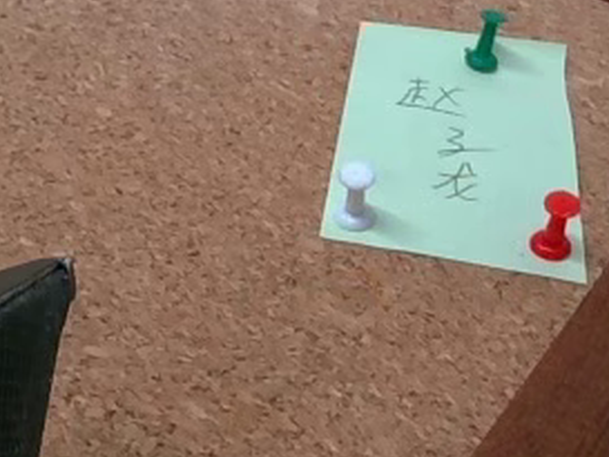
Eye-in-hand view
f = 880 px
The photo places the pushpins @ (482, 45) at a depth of 20.5 centimeters.
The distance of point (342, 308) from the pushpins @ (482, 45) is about 8.6 centimeters.
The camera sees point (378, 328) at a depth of 14.9 centimeters.
